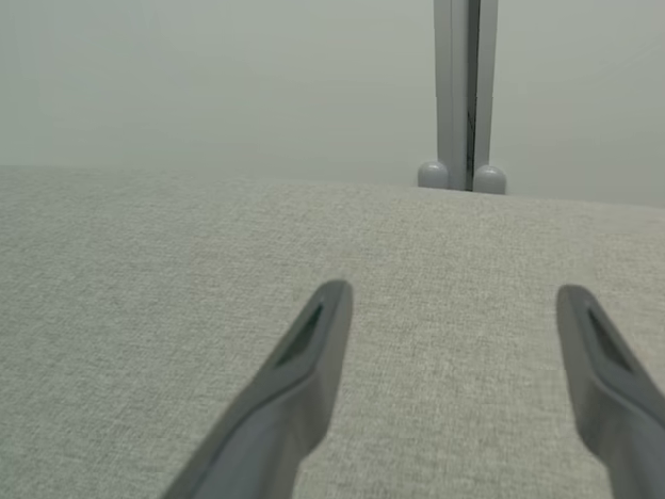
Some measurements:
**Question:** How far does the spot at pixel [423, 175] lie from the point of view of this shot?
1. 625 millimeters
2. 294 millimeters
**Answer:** 1

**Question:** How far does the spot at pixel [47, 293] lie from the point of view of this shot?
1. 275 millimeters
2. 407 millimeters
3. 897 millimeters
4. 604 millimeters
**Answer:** 1

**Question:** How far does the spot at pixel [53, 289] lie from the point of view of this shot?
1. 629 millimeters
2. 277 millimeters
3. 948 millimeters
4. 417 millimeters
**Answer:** 2

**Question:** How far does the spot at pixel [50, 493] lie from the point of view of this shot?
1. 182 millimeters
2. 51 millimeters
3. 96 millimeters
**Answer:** 1

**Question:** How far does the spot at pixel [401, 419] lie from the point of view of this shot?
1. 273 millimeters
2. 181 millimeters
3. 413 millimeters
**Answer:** 2

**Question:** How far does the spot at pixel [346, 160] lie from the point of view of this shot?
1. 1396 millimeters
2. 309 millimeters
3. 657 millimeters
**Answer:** 3

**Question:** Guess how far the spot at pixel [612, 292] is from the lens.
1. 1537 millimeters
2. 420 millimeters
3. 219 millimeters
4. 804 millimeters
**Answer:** 3

